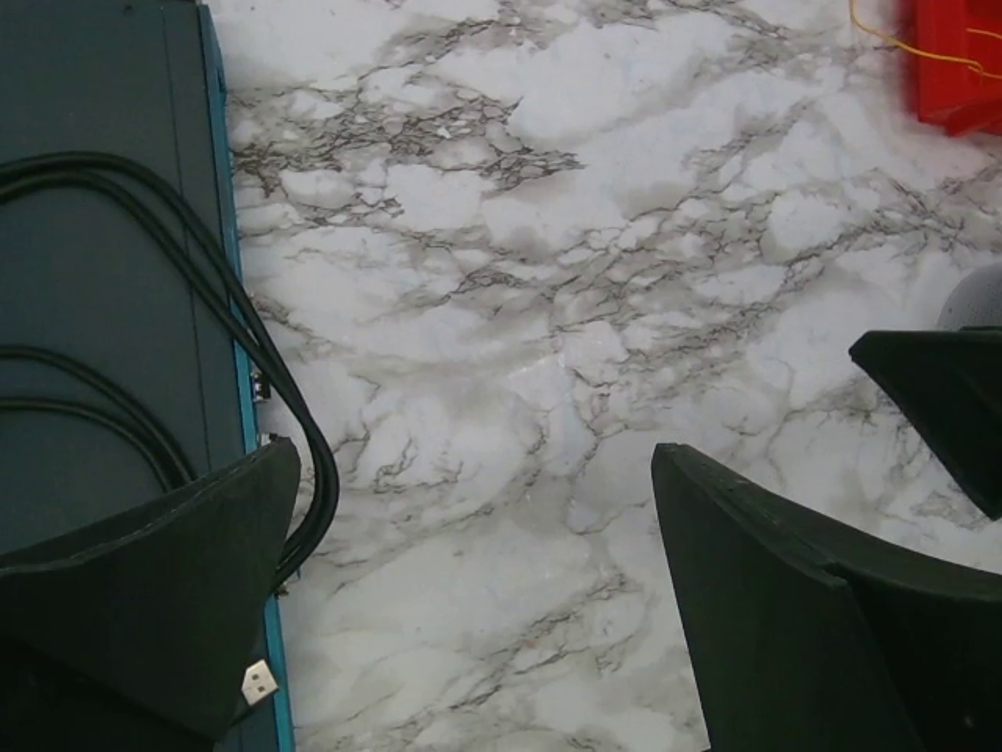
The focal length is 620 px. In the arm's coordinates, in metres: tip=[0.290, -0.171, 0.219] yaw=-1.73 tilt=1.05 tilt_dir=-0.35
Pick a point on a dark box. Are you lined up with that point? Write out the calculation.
Dark box: pixel (94, 204)
Where the gripper would land if lowered straight down: (386, 467)
Offset right in the image ≈ -0.137 m
Offset up in the image ≈ 0.118 m
Image right, in the arm's axes = (cos(yaw), sin(yaw)) = (cos(-1.73), sin(-1.73)) = (-0.159, -0.987)
Image up, in the arm's axes = (-sin(yaw), cos(yaw)) = (0.987, -0.159)
Move = offset right × image right + offset up × image up = -0.137 × (-0.159, -0.987) + 0.118 × (0.987, -0.159) = (0.138, 0.116) m
Goal = tip + move = (0.290, -0.171) + (0.138, 0.116) = (0.428, -0.055) m
Length of the move = √(0.138² + 0.116²) = 0.180 m
Lined up (within 0.02 m)? 0.180 ≥ 0.02, so no
